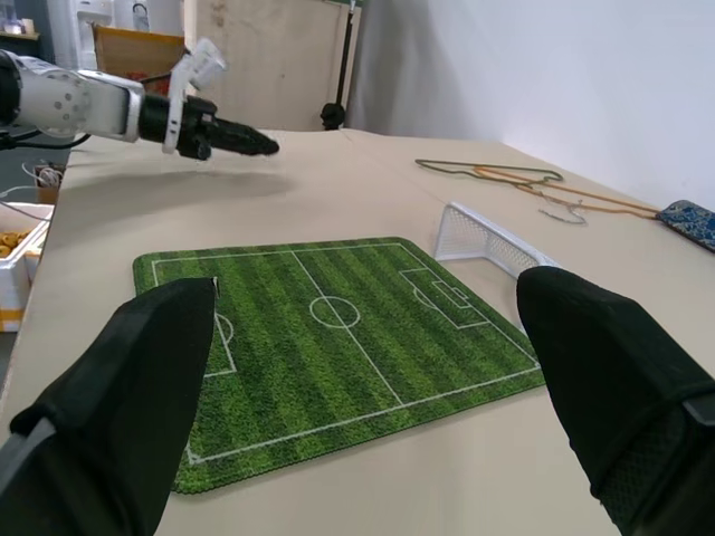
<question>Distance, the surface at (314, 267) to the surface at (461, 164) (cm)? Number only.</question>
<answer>46.5</answer>
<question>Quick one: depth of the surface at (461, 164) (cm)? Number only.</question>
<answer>72.1</answer>
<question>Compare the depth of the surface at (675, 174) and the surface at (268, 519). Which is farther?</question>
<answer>surface at (675, 174)</answer>
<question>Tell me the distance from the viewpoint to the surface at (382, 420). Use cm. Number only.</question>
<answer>21.6</answer>
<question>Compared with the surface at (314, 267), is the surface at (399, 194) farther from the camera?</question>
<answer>yes</answer>
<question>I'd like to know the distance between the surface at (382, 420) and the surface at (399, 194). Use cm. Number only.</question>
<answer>36.6</answer>
